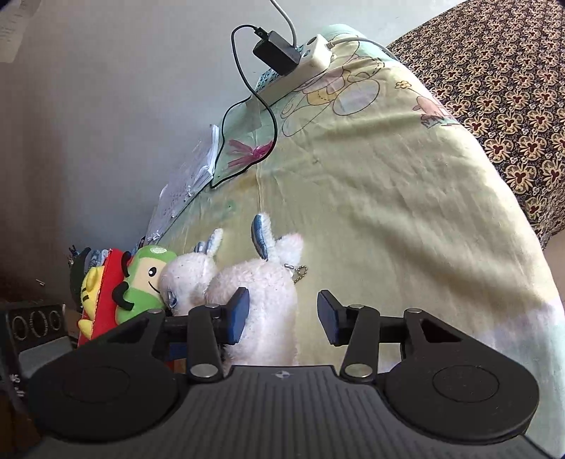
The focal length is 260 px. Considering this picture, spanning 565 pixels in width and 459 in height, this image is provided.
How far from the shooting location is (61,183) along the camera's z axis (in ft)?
2.231

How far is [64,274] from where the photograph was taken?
1175 millimetres

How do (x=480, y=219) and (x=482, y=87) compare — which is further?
(x=482, y=87)

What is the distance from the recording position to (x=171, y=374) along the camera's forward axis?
0.052 meters

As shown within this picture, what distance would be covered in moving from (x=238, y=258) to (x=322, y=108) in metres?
0.214

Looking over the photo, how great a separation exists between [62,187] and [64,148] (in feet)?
0.636

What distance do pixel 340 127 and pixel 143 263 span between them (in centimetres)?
28.4

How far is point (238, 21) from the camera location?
416 millimetres

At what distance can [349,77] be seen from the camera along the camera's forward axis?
28.9 cm

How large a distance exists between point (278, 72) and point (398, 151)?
26.4 centimetres

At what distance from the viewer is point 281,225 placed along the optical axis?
0.271m

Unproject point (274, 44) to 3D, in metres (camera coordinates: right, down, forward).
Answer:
(-0.014, -0.266, 0.312)

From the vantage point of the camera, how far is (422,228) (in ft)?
0.516

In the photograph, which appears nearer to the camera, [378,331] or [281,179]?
[378,331]

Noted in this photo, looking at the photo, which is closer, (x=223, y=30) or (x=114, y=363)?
(x=114, y=363)

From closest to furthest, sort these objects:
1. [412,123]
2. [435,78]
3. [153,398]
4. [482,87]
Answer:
1. [153,398]
2. [412,123]
3. [482,87]
4. [435,78]

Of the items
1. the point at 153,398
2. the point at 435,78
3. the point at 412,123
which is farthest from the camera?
the point at 435,78

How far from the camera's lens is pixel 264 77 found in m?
0.434

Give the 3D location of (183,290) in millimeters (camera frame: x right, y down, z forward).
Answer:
(-107, 64, 261)

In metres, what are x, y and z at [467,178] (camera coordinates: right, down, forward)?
(0.122, -0.034, 0.142)

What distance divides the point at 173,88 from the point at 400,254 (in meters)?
0.605

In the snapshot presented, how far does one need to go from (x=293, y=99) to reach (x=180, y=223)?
0.328 metres

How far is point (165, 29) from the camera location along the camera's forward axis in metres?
0.400
